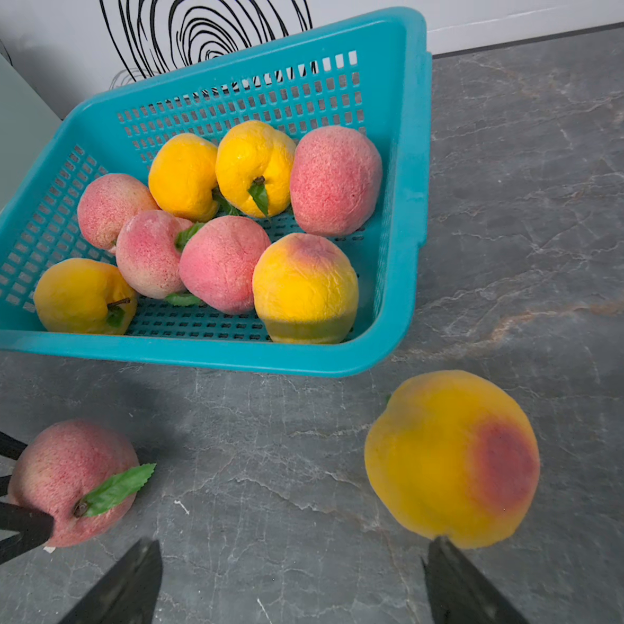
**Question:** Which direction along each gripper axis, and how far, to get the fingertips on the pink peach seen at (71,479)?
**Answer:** 13.7 cm left, 9.2 cm down, 8.9 cm forward

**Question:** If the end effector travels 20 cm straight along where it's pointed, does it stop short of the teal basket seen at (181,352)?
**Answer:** no

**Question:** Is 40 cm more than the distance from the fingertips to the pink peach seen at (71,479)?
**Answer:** yes

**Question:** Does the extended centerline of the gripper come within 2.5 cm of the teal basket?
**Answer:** no

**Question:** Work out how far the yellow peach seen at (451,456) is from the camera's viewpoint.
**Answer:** 14.9 cm

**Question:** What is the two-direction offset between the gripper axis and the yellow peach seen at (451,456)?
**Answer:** 6.5 cm right, 2.7 cm down

